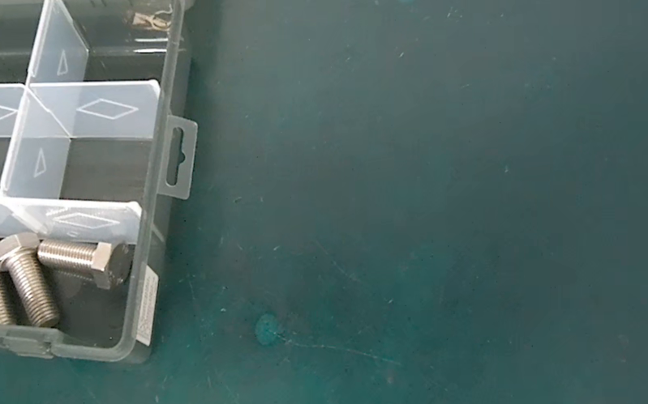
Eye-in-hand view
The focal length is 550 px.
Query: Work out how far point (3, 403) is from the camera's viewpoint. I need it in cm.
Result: 27.1 centimeters
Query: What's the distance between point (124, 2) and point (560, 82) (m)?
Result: 0.261 meters
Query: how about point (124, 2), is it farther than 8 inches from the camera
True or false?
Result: true
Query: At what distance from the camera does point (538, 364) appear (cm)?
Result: 28.6 centimeters
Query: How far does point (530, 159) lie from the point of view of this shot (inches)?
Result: 13.0 inches
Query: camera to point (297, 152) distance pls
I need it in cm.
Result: 33.2 centimeters
